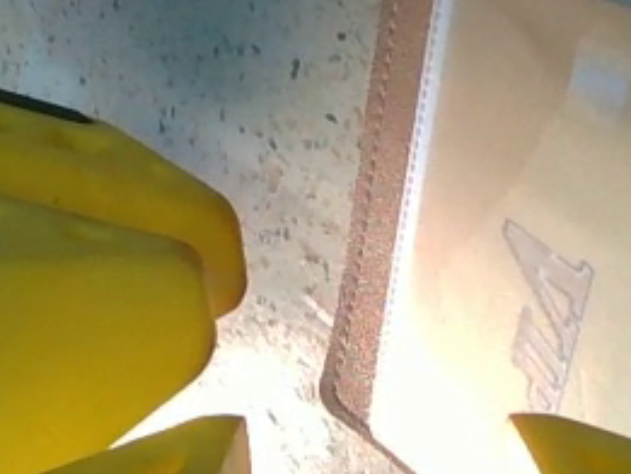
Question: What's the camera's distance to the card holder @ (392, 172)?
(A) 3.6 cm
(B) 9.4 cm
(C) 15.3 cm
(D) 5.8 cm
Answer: (C) 15.3 cm

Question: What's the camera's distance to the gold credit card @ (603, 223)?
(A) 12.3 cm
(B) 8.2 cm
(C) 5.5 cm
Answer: (A) 12.3 cm

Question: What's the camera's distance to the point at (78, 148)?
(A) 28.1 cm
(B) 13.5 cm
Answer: (B) 13.5 cm

